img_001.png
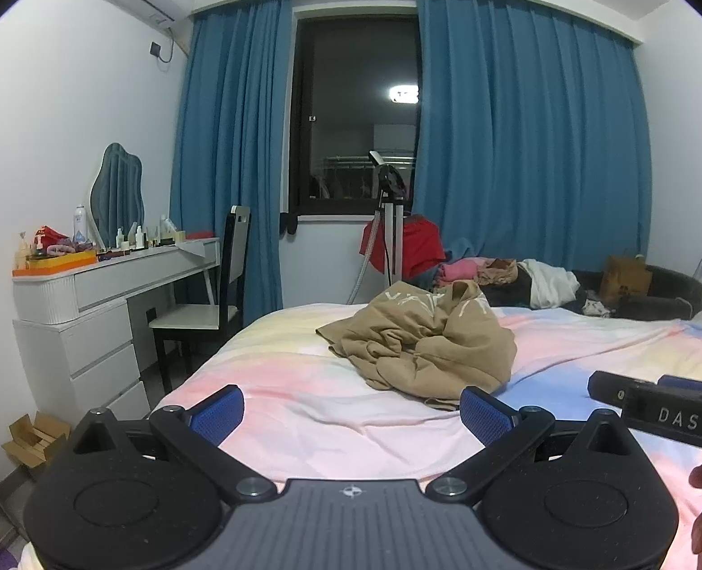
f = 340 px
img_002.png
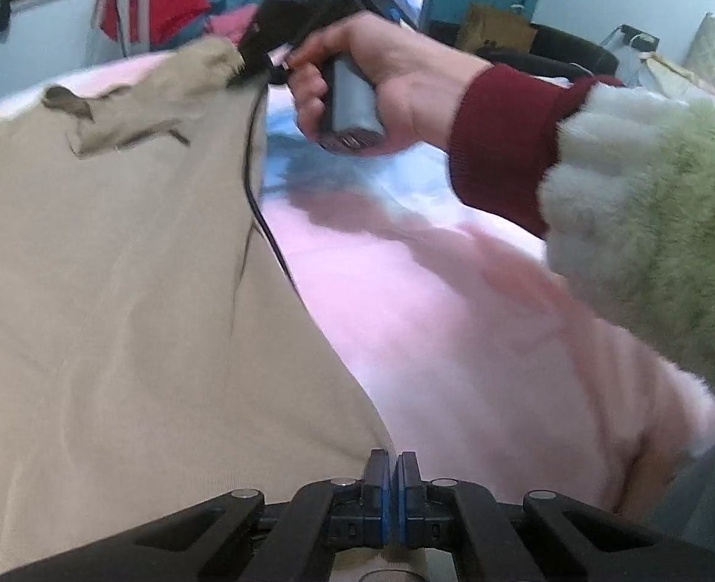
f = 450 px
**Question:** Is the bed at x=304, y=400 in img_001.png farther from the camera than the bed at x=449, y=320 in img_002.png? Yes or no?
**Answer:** Yes

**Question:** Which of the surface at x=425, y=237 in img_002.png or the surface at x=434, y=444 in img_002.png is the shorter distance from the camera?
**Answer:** surface at x=434, y=444 in img_002.png

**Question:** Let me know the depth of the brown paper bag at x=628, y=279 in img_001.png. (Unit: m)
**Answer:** 1.37

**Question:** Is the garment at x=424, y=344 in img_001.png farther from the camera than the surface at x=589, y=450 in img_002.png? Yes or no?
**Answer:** Yes

